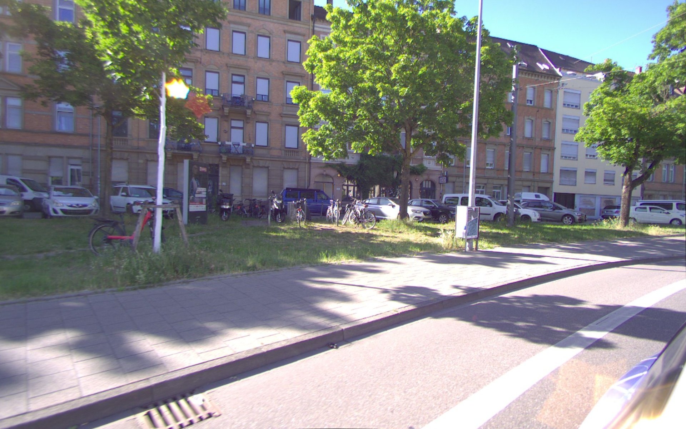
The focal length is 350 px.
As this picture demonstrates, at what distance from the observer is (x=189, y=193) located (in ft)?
43.0

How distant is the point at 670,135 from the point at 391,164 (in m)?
18.2

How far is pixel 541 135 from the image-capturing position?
37.4 m

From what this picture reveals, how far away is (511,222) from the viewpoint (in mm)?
17917

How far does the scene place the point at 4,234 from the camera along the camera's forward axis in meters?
9.40

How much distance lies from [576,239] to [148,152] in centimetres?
2742

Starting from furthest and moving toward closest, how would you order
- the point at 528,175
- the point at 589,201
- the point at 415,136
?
1. the point at 589,201
2. the point at 528,175
3. the point at 415,136

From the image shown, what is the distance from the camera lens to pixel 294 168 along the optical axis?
99.1ft

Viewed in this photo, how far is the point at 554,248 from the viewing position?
1131 cm

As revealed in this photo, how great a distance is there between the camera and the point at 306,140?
551 inches

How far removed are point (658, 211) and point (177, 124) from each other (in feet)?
104

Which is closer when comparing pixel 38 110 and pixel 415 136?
pixel 415 136

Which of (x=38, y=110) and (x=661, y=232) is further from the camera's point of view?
(x=38, y=110)

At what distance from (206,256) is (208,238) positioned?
11.6 feet

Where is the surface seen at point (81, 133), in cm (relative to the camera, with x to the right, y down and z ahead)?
(-1846, -532, 2546)

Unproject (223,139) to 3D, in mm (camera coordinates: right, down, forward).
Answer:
(-9162, -5436, 28227)

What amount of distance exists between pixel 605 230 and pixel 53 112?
3501cm

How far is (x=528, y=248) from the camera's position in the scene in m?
11.1

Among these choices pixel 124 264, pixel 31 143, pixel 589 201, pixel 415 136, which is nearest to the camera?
pixel 124 264

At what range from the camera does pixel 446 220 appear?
19.8m

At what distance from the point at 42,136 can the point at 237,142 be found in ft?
43.0

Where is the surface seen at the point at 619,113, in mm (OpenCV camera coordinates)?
(13408, -4452, 16944)

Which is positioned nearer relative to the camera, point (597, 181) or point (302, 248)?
point (302, 248)
